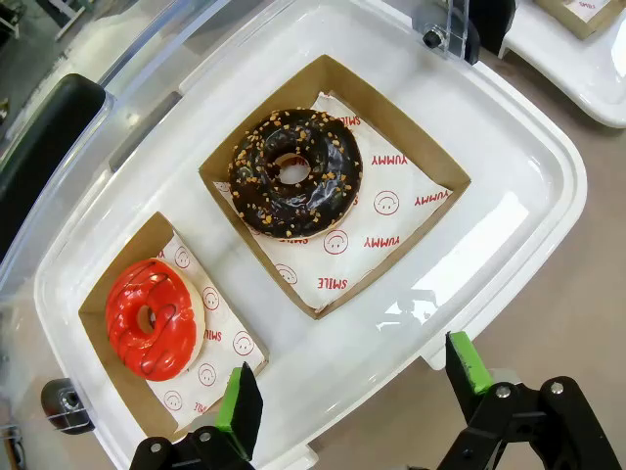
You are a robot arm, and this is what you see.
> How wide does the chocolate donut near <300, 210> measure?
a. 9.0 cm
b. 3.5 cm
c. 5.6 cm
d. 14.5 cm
a
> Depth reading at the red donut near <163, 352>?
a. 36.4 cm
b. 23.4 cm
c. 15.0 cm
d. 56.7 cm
b
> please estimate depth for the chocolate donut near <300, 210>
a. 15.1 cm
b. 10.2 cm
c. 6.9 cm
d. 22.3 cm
d
